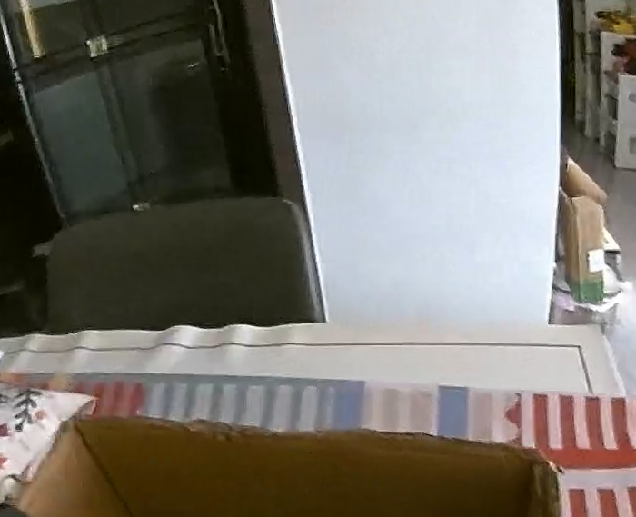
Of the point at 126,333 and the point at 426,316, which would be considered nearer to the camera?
the point at 126,333

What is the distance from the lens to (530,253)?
4.303 ft

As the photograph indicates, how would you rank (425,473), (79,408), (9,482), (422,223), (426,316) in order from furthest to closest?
(426,316)
(422,223)
(79,408)
(9,482)
(425,473)

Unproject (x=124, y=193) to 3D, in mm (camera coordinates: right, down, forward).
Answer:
(-560, -212, 1578)

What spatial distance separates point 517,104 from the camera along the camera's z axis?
1155mm

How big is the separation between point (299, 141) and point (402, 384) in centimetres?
91.6

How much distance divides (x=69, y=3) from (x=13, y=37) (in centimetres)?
21.2

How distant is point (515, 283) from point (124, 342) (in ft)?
3.410

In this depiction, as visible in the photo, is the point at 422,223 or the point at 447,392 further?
the point at 422,223

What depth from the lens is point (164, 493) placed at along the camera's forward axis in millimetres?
272

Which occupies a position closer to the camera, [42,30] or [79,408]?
[79,408]

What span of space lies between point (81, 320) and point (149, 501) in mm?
458

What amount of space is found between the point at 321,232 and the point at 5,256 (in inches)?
65.73

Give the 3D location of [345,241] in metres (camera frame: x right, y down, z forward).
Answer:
(0.068, -0.043, 1.388)

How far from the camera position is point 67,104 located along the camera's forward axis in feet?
4.766

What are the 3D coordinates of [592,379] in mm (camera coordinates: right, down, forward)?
(244, 96, 447)

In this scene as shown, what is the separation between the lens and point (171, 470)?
0.258 meters

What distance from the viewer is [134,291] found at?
2.185 feet

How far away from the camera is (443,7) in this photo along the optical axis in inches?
42.78

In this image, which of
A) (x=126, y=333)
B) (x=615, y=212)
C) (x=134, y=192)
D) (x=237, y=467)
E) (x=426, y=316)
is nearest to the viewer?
(x=237, y=467)

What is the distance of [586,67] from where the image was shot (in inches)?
133.33

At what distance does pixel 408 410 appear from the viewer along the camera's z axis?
431 mm

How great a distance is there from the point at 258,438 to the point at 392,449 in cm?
5.9
